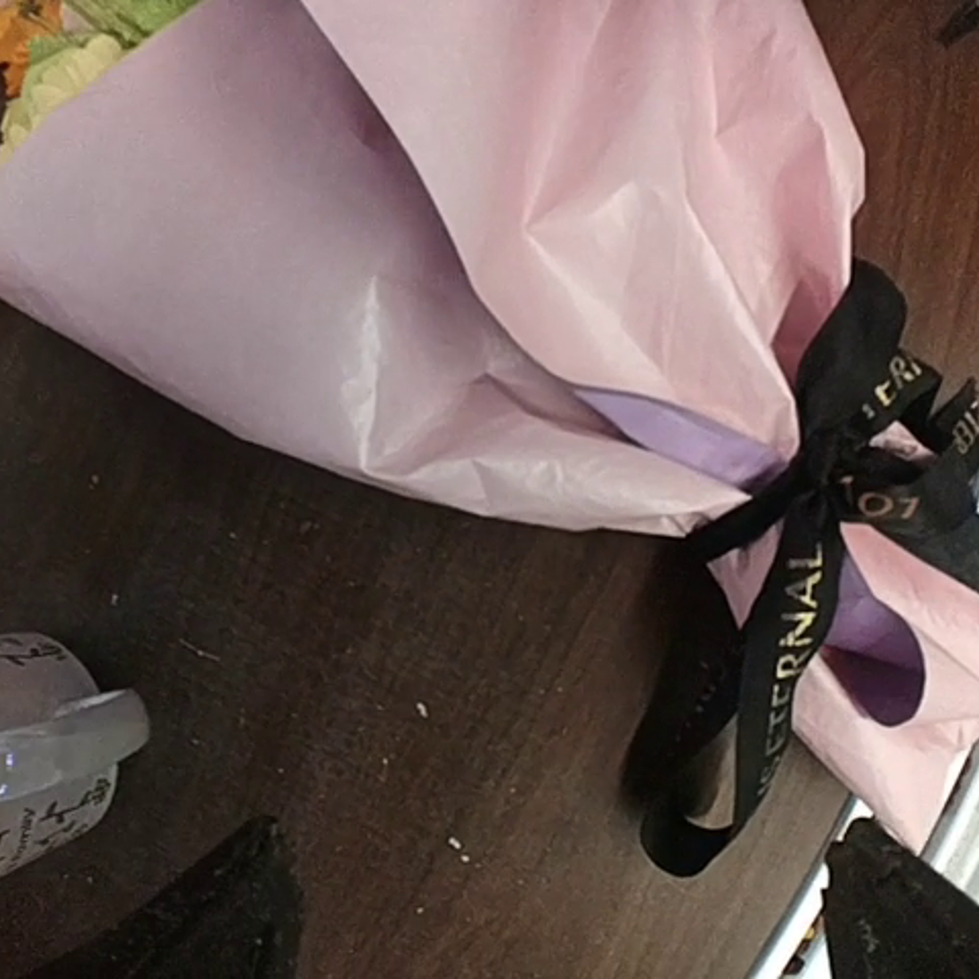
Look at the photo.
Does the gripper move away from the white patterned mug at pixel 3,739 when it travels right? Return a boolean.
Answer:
true
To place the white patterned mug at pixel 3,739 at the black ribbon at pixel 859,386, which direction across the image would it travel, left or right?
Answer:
right
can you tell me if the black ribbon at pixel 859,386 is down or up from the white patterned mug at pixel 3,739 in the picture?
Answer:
up
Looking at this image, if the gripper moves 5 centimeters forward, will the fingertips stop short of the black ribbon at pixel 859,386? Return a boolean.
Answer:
true
